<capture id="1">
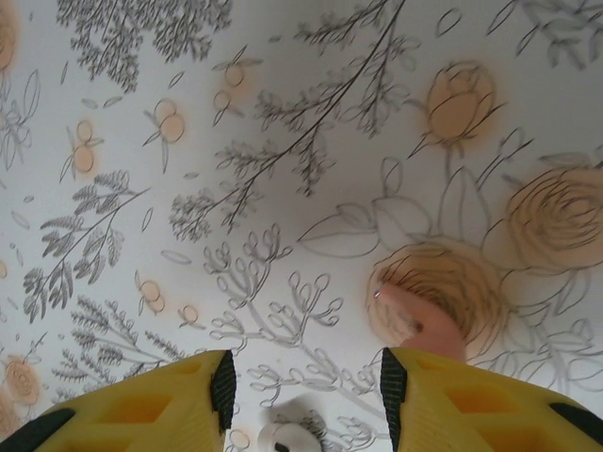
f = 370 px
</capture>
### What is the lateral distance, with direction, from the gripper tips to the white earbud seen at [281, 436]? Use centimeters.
left: 0.9

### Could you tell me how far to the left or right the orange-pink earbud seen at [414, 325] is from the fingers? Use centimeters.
right: 3.2

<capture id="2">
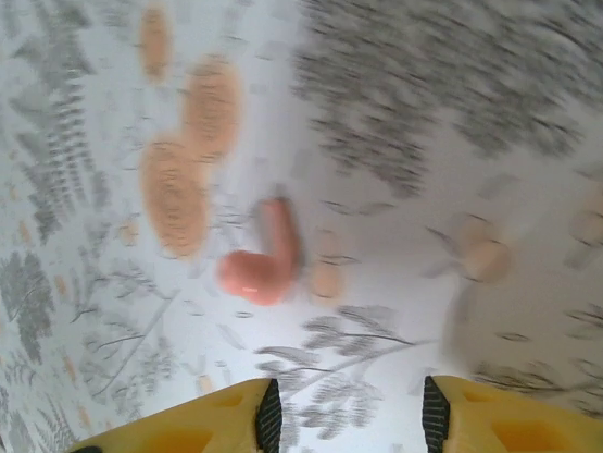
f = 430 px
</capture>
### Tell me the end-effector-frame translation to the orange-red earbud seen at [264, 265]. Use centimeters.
left: 2.5; up: 1.0; forward: 4.0

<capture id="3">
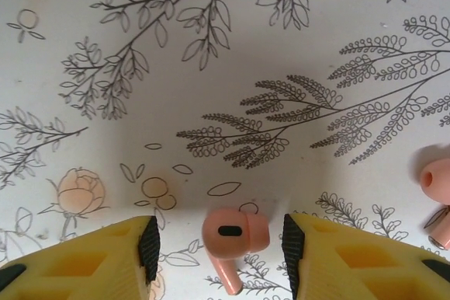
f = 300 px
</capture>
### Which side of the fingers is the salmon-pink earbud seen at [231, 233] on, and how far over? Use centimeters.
right: 0.3

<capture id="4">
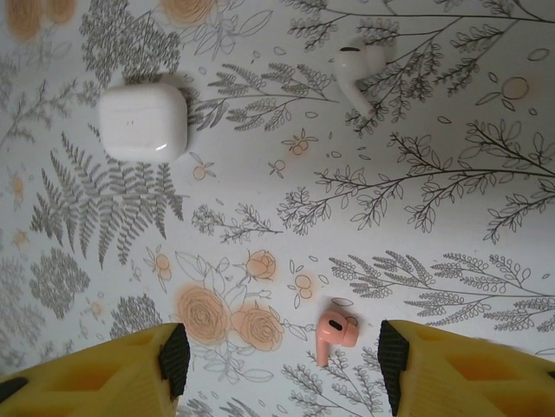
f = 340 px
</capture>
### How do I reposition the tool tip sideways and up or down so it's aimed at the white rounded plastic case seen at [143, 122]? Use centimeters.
left: 7.6; up: 3.6

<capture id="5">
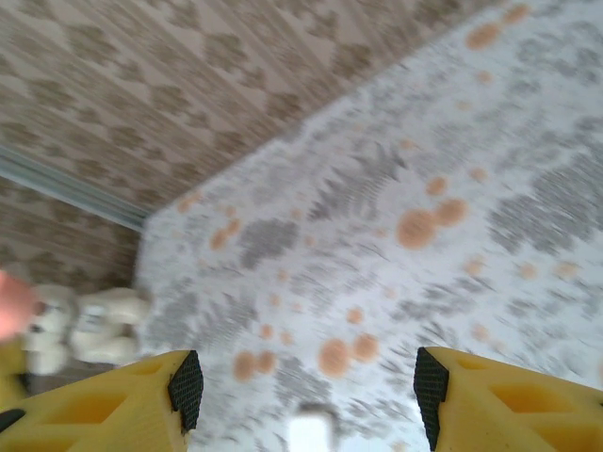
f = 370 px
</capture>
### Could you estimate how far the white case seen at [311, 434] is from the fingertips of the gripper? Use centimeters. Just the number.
33.6

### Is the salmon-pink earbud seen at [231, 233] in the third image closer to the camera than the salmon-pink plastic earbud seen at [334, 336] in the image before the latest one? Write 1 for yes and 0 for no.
1

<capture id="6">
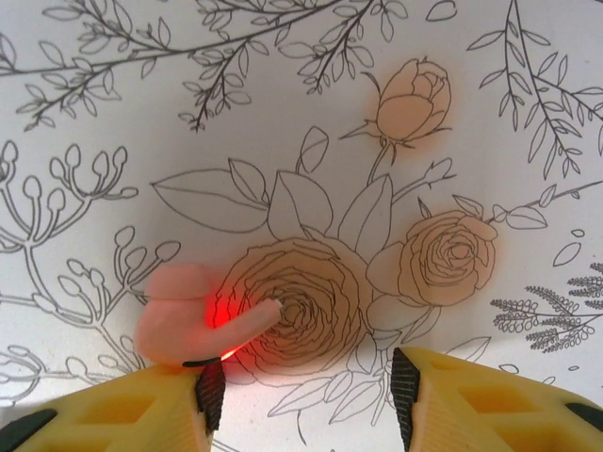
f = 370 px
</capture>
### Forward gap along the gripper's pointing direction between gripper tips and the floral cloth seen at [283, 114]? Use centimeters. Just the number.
1.3

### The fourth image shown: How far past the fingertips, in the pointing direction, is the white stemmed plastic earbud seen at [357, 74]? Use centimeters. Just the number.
9.2

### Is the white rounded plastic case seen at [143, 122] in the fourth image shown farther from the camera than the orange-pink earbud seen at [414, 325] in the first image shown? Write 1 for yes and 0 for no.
1

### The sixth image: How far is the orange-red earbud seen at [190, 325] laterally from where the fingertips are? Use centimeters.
left: 2.7

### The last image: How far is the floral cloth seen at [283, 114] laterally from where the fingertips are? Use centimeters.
left: 0.6

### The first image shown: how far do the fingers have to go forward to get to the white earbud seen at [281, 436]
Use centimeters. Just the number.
1.7

